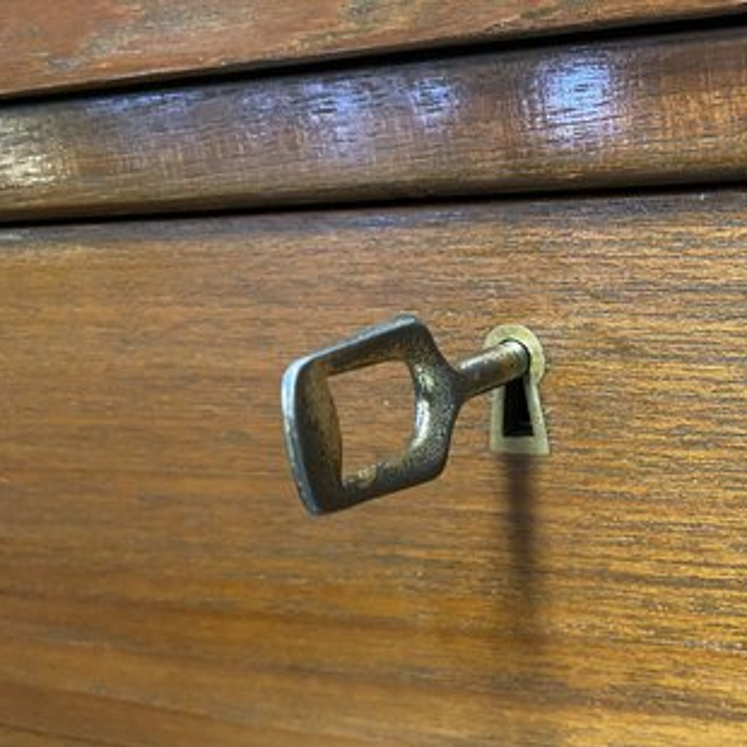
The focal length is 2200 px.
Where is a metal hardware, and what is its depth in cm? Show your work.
Location: (427, 410)
Edge pixels: (290, 461), (536, 343)
Span in pixels = √((536 − 290)² + (461 − 343)²) = 273 px
Physical span ≈ 4.0 cm
Distance from the camera = focal length × physical span ÷ span in pixels = 2200 × 4.0 ÷ 273 = 32.2 cm
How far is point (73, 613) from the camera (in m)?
0.418
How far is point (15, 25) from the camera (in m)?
0.377
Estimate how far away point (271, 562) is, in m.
0.387
